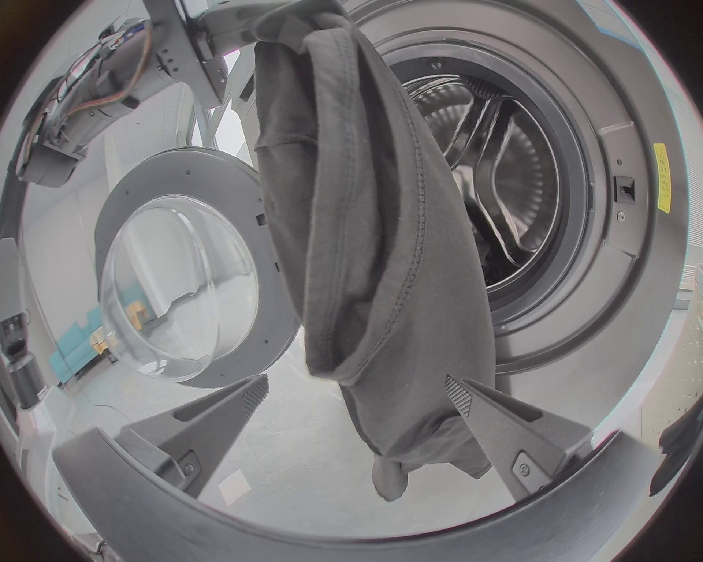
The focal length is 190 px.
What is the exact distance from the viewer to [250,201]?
250 millimetres

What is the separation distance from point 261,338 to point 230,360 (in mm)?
85

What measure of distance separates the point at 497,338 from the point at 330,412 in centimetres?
47.3

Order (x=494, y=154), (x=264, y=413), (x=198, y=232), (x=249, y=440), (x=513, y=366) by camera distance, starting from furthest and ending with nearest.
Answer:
(x=264, y=413), (x=249, y=440), (x=494, y=154), (x=198, y=232), (x=513, y=366)

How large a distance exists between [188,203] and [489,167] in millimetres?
549

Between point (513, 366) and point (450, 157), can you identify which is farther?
point (450, 157)

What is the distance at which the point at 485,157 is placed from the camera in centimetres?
29.6

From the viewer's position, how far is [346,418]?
0.437m

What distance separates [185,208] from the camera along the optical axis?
0.729 ft

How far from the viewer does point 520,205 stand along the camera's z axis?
31.1cm

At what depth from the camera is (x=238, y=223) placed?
10.00 inches

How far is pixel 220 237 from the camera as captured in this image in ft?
0.820

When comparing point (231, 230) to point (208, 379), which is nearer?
point (231, 230)

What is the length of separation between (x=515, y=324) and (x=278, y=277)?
0.321m

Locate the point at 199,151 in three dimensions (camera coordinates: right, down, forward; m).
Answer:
(-0.236, -0.199, 0.208)

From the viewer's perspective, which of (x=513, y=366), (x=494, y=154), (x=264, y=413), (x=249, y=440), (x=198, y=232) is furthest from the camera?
(x=264, y=413)

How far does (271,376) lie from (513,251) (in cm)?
85.1

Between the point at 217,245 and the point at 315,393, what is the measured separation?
19.89 inches

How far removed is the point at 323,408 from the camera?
0.480m

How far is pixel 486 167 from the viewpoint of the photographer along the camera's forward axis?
11.95 inches

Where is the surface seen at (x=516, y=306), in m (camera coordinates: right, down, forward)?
(0.165, 0.027, 0.155)

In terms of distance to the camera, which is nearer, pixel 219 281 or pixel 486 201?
pixel 219 281

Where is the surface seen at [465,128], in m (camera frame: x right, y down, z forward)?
(0.238, -0.320, 0.296)
